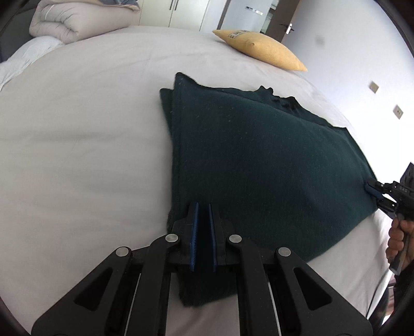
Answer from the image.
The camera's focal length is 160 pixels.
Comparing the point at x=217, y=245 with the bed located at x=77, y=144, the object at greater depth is the bed located at x=77, y=144.
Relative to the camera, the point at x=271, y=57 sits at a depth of 57 centimetres.
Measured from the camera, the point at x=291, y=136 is 19 centimetres away.
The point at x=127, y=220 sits 12 centimetres from the camera.
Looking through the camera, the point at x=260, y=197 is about 14 centimetres away.
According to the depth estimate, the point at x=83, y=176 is 12 centimetres from the camera.
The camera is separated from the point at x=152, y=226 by 12 centimetres.
